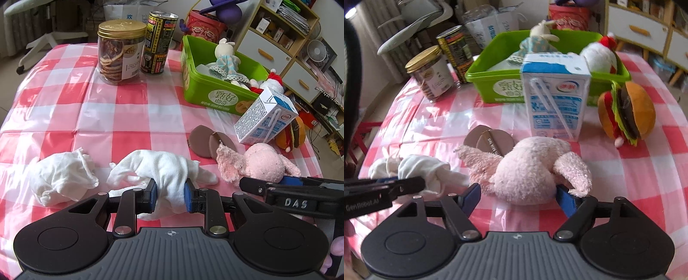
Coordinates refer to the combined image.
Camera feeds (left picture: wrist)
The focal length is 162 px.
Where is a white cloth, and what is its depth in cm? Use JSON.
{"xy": [170, 172], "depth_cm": 14.1}
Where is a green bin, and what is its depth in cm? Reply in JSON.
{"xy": [206, 92], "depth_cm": 26.1}
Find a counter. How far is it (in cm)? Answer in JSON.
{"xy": [129, 108], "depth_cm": 24.7}
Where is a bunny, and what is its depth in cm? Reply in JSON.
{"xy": [225, 58], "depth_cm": 29.4}
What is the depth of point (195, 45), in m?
0.352
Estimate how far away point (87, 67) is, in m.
0.279
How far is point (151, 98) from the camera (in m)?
0.268
